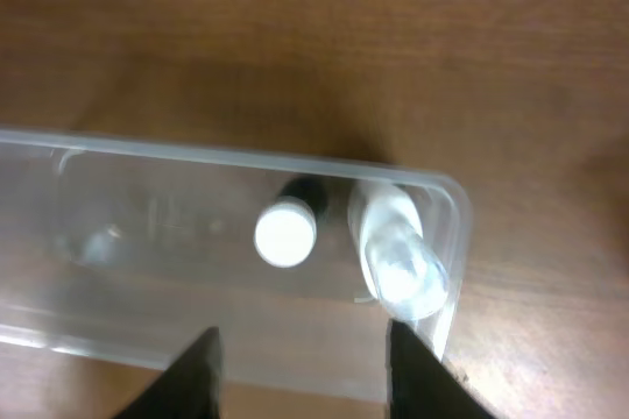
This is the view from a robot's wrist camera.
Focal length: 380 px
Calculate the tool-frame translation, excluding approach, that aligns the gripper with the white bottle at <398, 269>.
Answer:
2.0 in to the right, then 1.2 in down.
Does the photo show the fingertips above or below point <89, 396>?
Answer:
Above.
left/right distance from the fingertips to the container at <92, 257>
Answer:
7.0 in to the left.
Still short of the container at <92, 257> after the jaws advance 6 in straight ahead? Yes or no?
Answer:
Yes.
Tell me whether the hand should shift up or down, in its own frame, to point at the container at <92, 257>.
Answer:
Down.
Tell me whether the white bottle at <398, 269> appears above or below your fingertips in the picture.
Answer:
Above.
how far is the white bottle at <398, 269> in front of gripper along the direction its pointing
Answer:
3.1 in.
